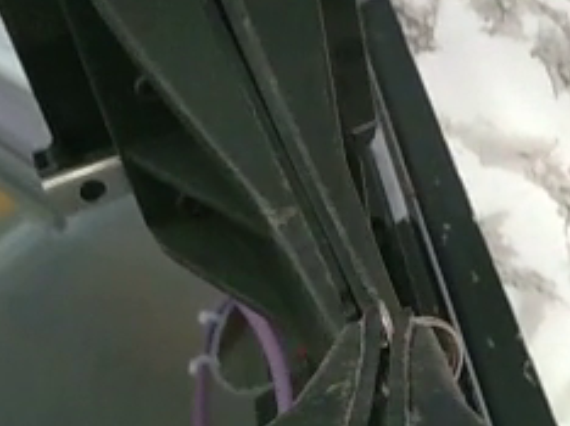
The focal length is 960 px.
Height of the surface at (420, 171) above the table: 0.0 cm.
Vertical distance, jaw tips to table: 25.2 cm.
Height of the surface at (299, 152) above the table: 26.3 cm.
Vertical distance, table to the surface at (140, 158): 26.7 cm.
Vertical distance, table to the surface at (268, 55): 27.5 cm.
